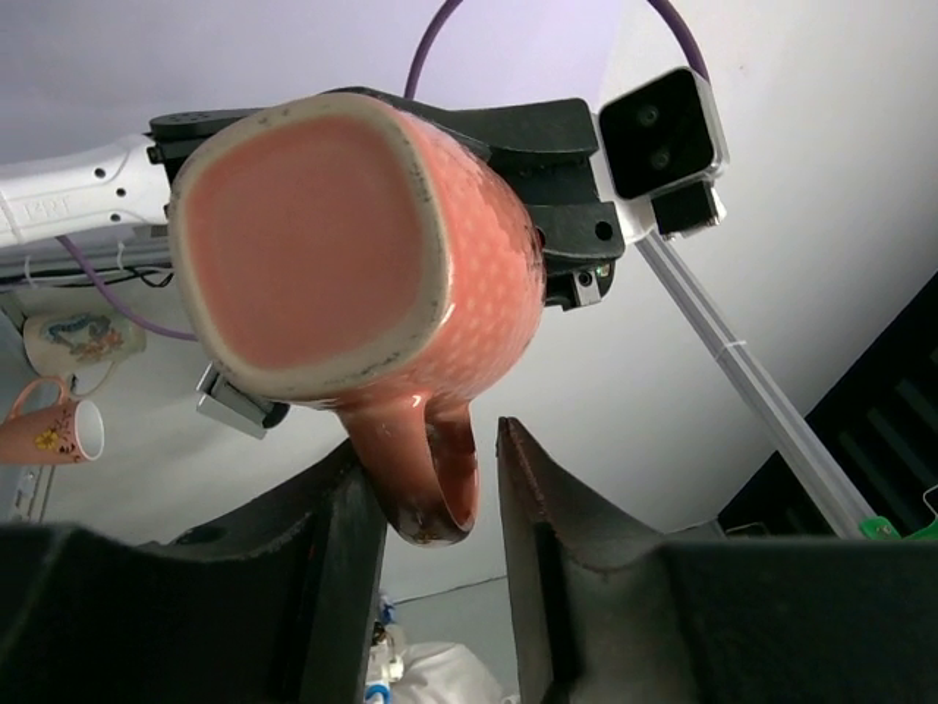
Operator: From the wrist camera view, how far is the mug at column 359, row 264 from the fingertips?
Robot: 71 mm
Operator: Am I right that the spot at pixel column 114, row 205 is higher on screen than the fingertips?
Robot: yes
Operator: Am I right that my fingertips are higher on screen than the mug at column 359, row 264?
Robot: no
